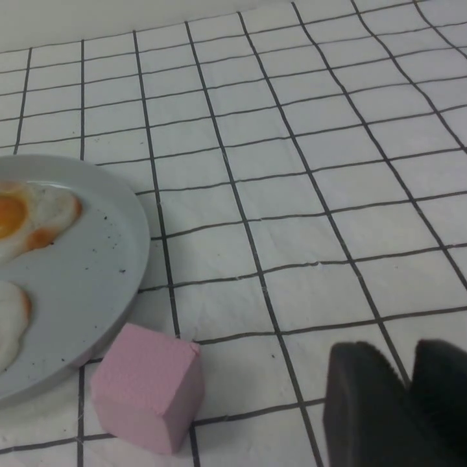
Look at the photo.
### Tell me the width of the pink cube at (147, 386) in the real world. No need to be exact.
~0.05 metres

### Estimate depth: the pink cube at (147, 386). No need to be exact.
~0.23 metres

